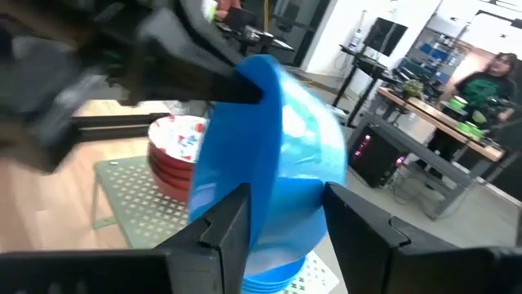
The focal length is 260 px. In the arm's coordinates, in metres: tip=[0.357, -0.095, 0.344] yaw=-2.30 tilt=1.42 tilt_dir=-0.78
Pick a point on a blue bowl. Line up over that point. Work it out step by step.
Blue bowl: at (272, 147)
Spot straight below the gripper: (290, 192)
Offset right in the picture ≈ -0.014 m
Offset up in the picture ≈ 0.002 m
Picture right, in the arm's axes = (cos(yaw), sin(yaw)) = (cos(-2.30), sin(-2.30)) = (-0.666, -0.746)
Picture up, in the arm's axes = (-sin(yaw), cos(yaw)) = (0.746, -0.666)
Move = offset right × picture right + offset up × picture up = -0.014 × (-0.666, -0.746) + 0.002 × (0.746, -0.666) = (0.011, 0.009) m
Goal = tip + move = (0.357, -0.095) + (0.011, 0.009) = (0.368, -0.086) m
Length of the move = √(0.011² + 0.009²) = 0.014 m
Already lined up (within 0.02 m)? 0.014 < 0.02, so yes
